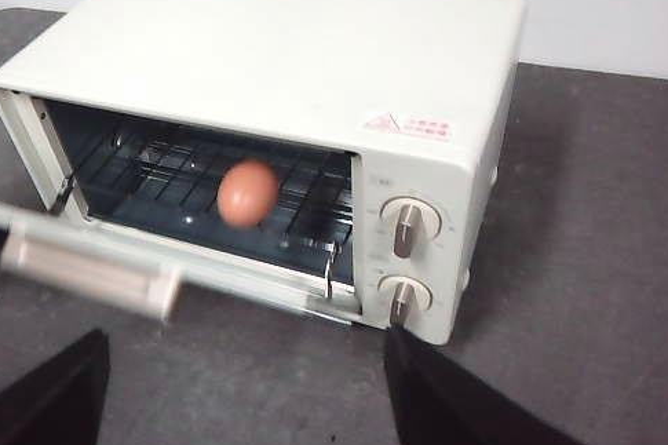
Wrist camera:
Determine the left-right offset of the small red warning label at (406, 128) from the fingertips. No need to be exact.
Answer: 4 inches to the right or so.
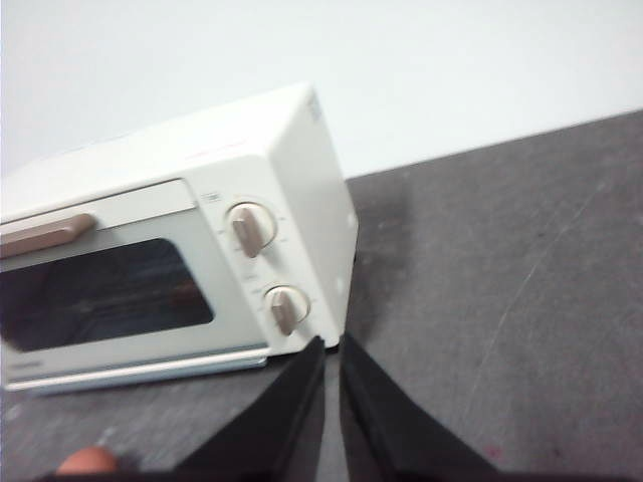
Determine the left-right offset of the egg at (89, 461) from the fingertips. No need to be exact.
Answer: 7 inches to the left or so.
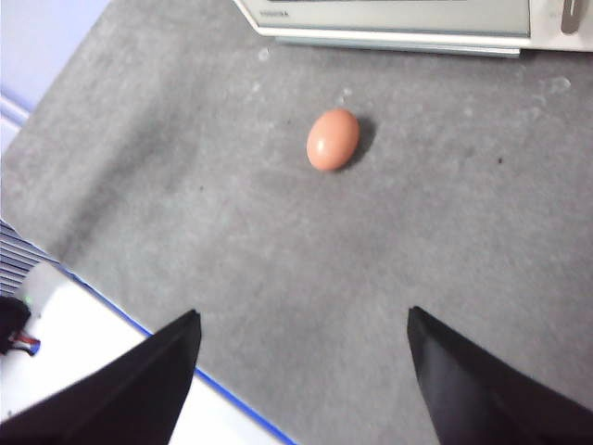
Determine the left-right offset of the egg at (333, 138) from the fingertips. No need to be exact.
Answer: 1 inch to the right or so.
